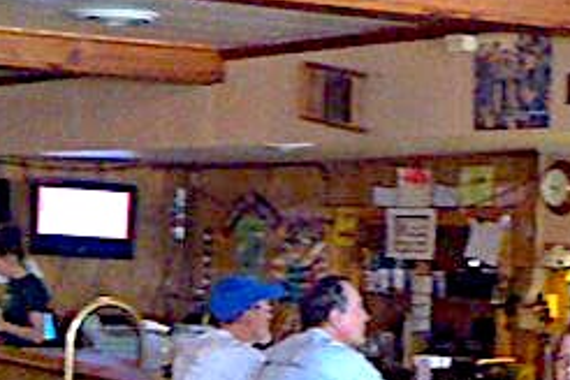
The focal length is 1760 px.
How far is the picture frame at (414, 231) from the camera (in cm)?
912.5
